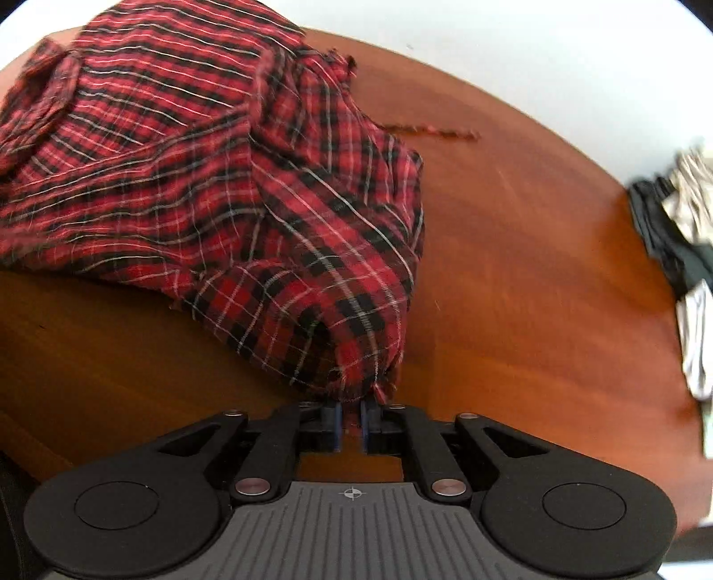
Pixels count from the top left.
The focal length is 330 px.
depth of the point at column 456, row 254 relative to the point at column 402, row 525, how much more
Answer in a sentence.
Relative to the point at column 402, row 525, the point at column 456, row 254 is further back by 234 mm.
Check whether the distance from the camera to the point at column 93, row 405 is below 300 mm. Write 1 for yes and 0 for no.
1
Does the point at column 227, row 393 or the point at column 561, row 125 sit farther from the camera? Answer in a sentence.
In terms of distance to the camera, between the point at column 227, row 393 and the point at column 561, row 125 the larger belongs to the point at column 561, row 125.
Estimate the camera's range to the point at column 570, row 132. Answer in a sentence.
From the viewpoint of this photo, the point at column 570, row 132 is 500 mm away.
Could you estimate how far the point at column 105, row 392 is from the camera? Answer in a sentence.
Along the camera's viewing axis, the point at column 105, row 392 is 168 mm out.
If you measured straight from the point at column 570, row 132 to the point at column 402, row 525 with a ruler, what would you get? Answer in a sentence.
The segment joining the point at column 570, row 132 and the point at column 402, row 525 has a length of 749 mm.
